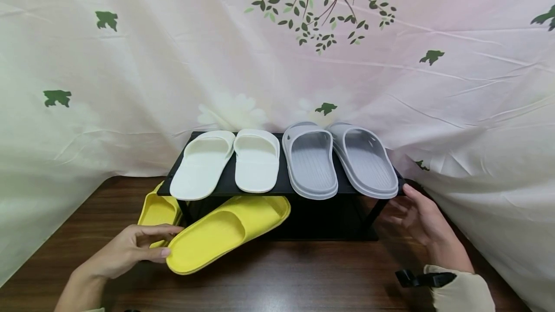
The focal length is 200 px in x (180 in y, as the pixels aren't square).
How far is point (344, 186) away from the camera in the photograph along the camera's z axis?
0.386 meters

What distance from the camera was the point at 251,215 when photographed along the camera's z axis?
1.146 feet

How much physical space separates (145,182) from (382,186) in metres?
0.647

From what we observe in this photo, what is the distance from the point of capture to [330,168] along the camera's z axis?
0.387 meters

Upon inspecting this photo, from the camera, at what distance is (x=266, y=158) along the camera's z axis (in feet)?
1.395

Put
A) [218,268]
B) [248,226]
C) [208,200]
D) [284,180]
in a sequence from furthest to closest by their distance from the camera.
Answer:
1. [208,200]
2. [218,268]
3. [284,180]
4. [248,226]

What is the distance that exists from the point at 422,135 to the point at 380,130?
8.9 cm

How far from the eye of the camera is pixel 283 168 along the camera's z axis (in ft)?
1.334

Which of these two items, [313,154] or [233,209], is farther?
[313,154]

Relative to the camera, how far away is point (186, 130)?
498 mm

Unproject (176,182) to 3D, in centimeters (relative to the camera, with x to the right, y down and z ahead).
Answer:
(-17.2, 5.1, 35.1)

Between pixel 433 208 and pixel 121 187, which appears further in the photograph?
pixel 121 187

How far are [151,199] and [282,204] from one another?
35.3 centimetres

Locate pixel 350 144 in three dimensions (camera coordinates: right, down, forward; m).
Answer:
(0.185, -0.031, 0.487)

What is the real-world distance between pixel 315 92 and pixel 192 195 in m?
0.354

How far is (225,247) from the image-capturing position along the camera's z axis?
1.176ft

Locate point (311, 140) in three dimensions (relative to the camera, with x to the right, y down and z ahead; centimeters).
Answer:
(9.1, -4.3, 49.1)

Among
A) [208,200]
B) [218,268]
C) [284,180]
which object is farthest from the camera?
[208,200]

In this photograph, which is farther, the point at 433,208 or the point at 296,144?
the point at 296,144

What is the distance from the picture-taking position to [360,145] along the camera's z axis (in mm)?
480

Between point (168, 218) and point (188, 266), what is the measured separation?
0.217 metres

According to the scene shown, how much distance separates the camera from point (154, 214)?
19.84 inches

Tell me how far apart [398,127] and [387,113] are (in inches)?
1.80
